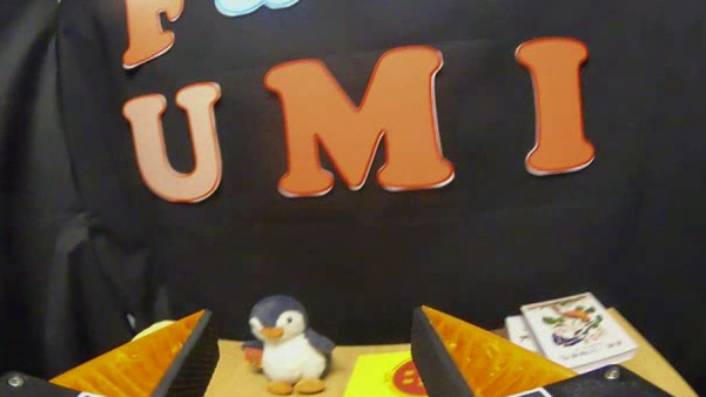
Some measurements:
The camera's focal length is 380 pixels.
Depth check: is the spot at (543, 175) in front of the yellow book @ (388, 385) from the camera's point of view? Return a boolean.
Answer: False
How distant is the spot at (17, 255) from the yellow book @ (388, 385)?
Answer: Around 979 millimeters
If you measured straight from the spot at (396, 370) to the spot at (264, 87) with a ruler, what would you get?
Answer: Around 676 millimeters
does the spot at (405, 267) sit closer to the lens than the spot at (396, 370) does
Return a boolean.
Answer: False
